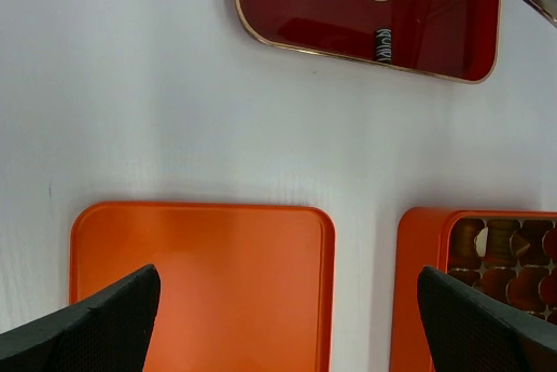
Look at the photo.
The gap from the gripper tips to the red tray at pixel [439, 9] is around 325 mm.
